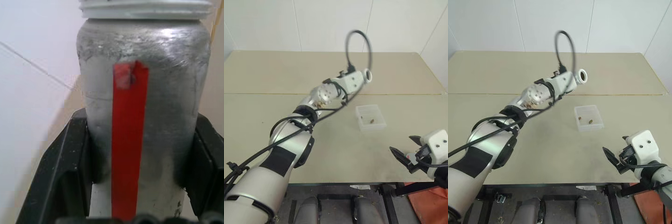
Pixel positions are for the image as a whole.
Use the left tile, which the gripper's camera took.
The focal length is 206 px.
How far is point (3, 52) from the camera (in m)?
0.561
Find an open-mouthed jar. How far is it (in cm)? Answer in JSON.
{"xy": [142, 89], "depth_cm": 5.8}
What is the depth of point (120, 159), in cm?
6.5
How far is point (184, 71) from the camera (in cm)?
5.8
